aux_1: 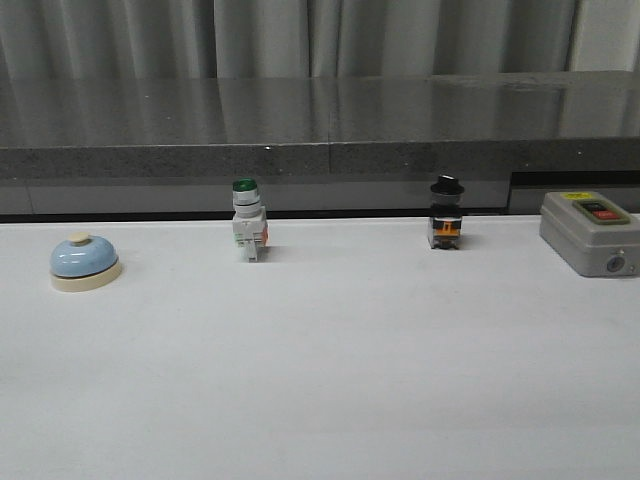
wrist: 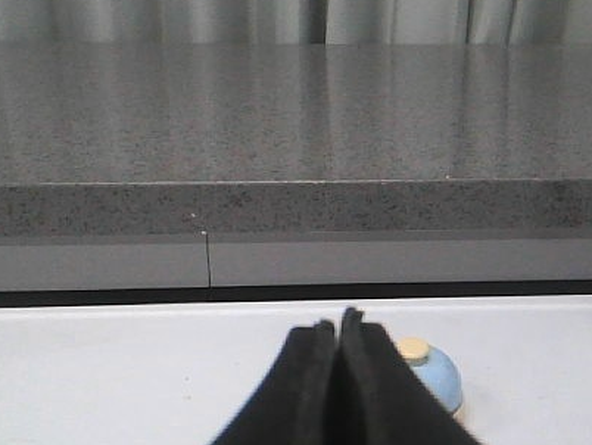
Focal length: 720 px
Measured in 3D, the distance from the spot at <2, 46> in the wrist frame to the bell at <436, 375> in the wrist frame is 0.90 m.
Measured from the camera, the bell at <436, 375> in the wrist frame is 0.40 m away.
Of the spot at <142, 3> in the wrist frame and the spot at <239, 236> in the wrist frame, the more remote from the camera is the spot at <142, 3> in the wrist frame.
